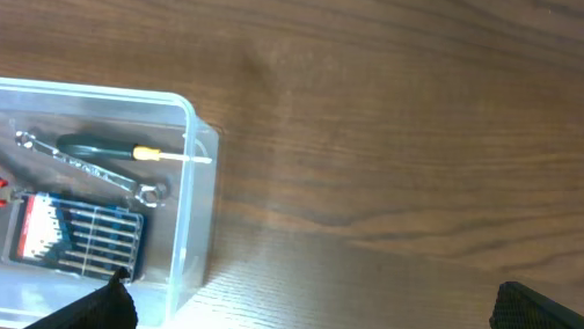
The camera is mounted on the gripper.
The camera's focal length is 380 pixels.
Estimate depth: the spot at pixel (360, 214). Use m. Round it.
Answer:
0.36 m.
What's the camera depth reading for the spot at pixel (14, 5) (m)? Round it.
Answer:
0.42 m.
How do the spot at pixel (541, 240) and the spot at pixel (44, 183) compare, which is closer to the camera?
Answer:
The spot at pixel (541, 240).
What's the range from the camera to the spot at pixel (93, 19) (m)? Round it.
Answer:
0.41 m.
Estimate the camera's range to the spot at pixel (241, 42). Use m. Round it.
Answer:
0.39 m.
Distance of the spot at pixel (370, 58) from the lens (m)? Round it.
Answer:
0.37 m.
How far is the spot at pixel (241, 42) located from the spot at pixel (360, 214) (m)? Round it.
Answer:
0.21 m.
